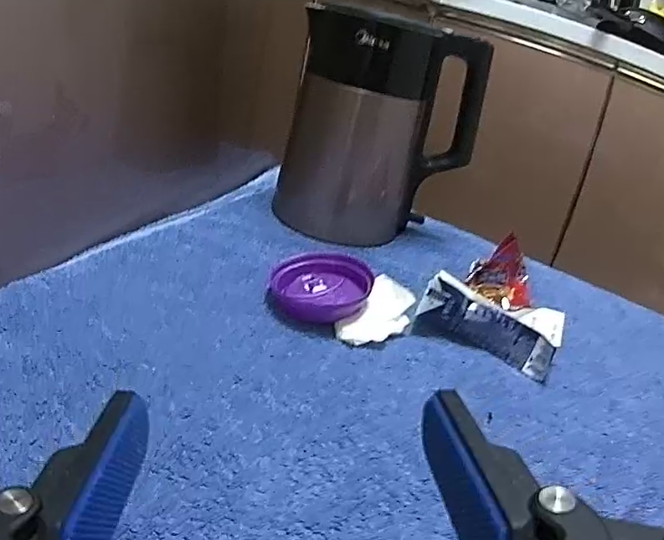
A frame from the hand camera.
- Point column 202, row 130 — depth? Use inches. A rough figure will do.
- 20 inches.
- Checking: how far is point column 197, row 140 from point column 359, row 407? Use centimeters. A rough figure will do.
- 33 centimeters.
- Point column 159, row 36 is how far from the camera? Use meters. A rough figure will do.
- 0.40 meters.
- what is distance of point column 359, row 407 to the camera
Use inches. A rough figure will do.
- 13 inches.
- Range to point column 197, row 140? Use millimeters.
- 511 millimeters.
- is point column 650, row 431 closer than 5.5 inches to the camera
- No.
